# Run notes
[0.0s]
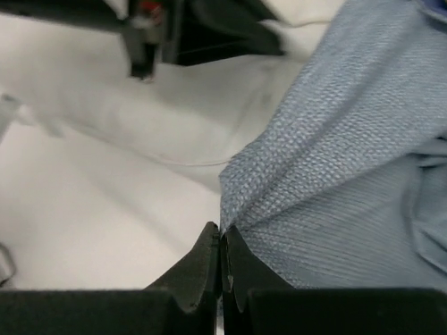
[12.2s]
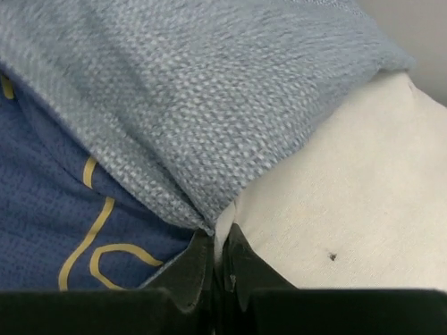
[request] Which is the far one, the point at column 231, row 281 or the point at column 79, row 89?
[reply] From the camera's viewpoint, the farther of the point at column 231, row 281 and the point at column 79, row 89 is the point at column 79, row 89.
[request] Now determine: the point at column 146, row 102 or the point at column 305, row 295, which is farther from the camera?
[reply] Of the point at column 146, row 102 and the point at column 305, row 295, the one with the larger depth is the point at column 146, row 102.
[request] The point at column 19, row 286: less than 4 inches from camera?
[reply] No.
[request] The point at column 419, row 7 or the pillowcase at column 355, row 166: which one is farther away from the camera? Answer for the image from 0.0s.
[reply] Between the point at column 419, row 7 and the pillowcase at column 355, row 166, the greater distance from the camera belongs to the point at column 419, row 7.
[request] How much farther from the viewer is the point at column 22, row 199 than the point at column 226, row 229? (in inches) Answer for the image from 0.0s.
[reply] Along the viewing axis, the point at column 22, row 199 lies beyond the point at column 226, row 229 by 18.3 inches.
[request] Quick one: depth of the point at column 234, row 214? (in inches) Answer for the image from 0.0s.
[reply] The scene depth at the point at column 234, row 214 is 5.2 inches.
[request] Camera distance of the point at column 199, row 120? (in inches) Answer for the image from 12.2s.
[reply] The depth of the point at column 199, row 120 is 4.9 inches.
